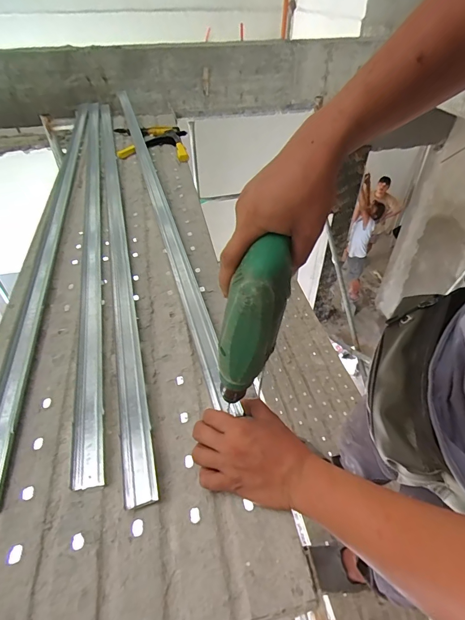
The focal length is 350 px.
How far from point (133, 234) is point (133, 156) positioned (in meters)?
0.43

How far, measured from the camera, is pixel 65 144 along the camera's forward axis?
155.8 centimetres

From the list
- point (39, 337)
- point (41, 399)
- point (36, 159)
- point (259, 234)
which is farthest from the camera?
point (36, 159)

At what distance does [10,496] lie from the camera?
1.325 feet

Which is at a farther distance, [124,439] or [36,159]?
[36,159]

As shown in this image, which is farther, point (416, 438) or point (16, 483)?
point (16, 483)

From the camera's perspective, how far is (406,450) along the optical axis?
36.5cm

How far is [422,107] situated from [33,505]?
58.8 centimetres

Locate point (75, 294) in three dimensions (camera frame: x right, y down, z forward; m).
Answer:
(-0.295, -0.029, 0.663)

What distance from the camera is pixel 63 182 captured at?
0.99 metres

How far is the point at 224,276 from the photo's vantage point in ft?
1.17

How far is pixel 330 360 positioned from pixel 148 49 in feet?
5.31

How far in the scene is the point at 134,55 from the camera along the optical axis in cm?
159.2

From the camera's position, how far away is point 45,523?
38.7 centimetres

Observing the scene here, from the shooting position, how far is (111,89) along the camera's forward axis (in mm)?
1672

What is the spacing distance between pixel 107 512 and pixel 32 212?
1870mm

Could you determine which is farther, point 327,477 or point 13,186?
point 13,186

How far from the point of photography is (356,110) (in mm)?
312

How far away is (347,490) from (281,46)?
2.11 metres

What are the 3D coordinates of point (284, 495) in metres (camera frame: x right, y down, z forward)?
(0.055, 0.197, 0.375)

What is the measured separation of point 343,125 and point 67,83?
1748 millimetres

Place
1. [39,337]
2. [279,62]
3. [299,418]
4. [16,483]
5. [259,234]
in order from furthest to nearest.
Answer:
1. [279,62]
2. [299,418]
3. [39,337]
4. [16,483]
5. [259,234]

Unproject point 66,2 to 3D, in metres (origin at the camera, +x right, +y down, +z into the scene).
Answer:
(-0.994, -1.848, 2.122)
